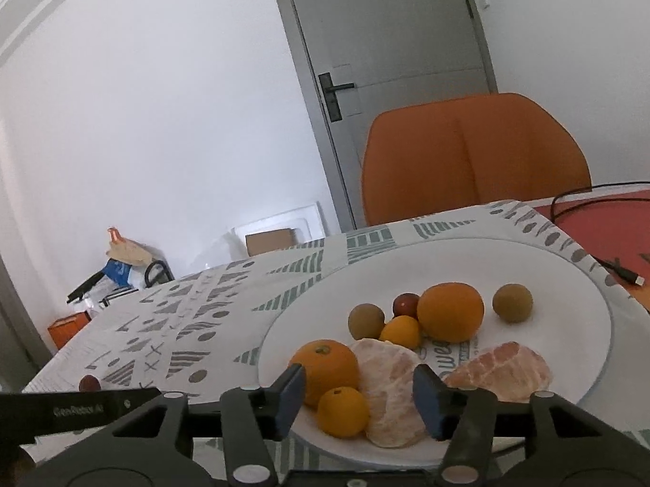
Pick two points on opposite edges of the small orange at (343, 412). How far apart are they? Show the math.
Physical size: about 2.6 cm
Edges: (315, 412), (369, 412)
Size in the image = 369 - 315 = 54 px
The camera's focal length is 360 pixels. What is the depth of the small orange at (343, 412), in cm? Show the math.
Distance from the camera = focal length * physical size / size in the image = 360 * 2.6 / 54 = 17.3 cm
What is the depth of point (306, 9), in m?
1.255
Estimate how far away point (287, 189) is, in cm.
166.3
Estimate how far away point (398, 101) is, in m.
1.463
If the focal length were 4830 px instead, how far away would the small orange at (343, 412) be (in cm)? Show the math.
Distance from the camera = focal length * physical size / size in the image = 4830 * 2.6 / 54 = 232.6 cm
